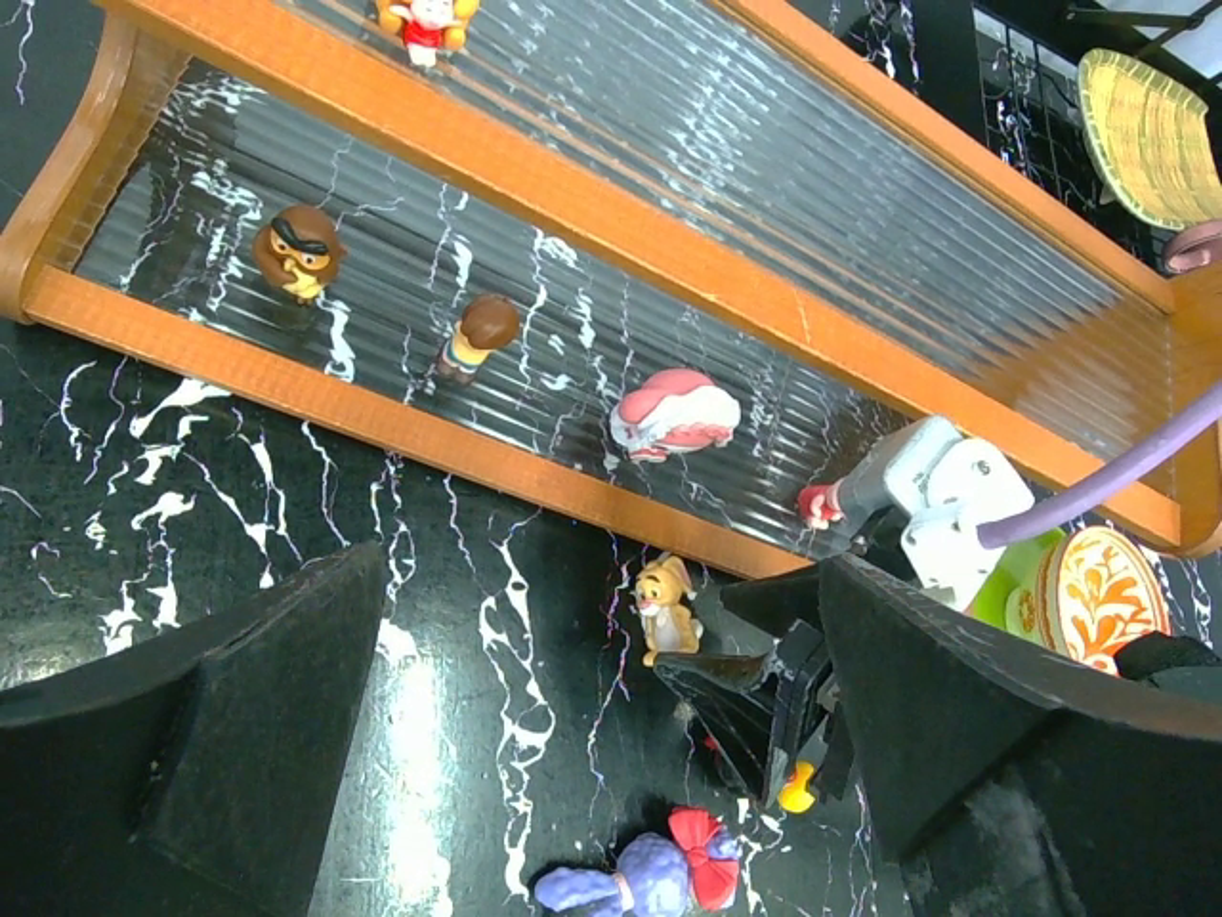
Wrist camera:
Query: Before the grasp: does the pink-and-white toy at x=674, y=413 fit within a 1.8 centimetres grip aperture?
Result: no
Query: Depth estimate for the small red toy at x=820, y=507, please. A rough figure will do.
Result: about 40 centimetres
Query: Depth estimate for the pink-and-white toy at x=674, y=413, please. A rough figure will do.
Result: about 32 centimetres
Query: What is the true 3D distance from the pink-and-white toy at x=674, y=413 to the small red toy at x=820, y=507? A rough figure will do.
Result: about 12 centimetres
